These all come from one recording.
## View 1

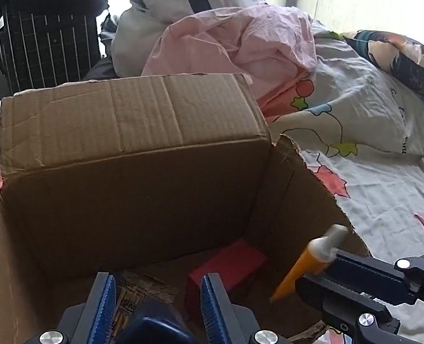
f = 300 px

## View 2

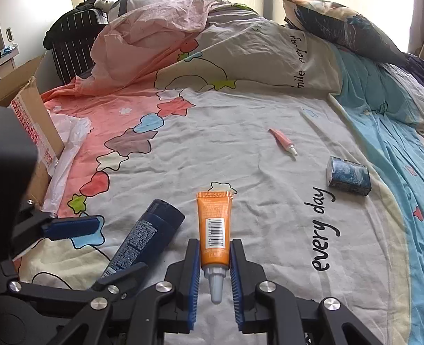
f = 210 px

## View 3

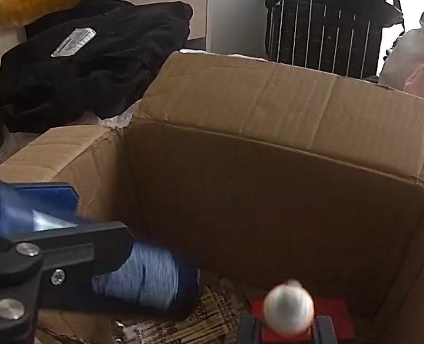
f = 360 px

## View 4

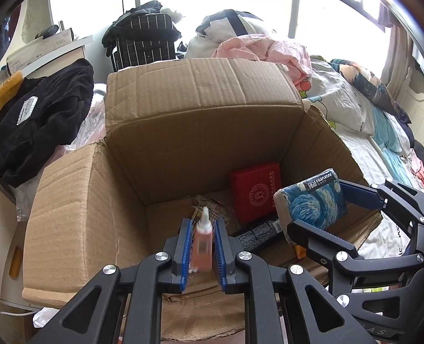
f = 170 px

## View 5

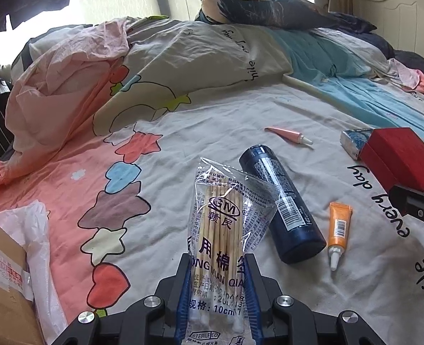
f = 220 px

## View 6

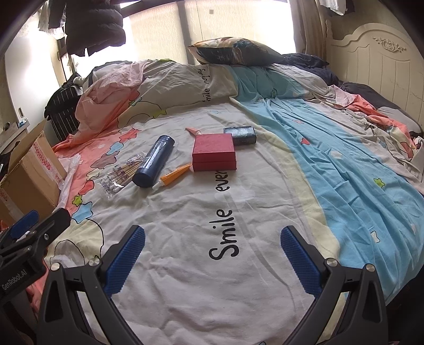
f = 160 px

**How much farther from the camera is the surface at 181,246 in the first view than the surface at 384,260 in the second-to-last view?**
18.4 cm

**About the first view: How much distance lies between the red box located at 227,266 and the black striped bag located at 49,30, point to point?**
79.0 cm

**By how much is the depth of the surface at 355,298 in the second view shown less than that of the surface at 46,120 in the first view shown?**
6.6 cm

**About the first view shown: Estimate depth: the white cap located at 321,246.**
14.9 cm

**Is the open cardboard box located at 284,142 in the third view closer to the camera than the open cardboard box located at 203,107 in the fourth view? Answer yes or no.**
No

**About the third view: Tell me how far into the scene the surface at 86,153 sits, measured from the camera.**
26.2 cm

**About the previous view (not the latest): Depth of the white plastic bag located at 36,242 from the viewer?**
18.0 cm

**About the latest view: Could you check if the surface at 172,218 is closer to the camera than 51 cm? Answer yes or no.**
Yes

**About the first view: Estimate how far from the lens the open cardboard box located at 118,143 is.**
22.7 cm

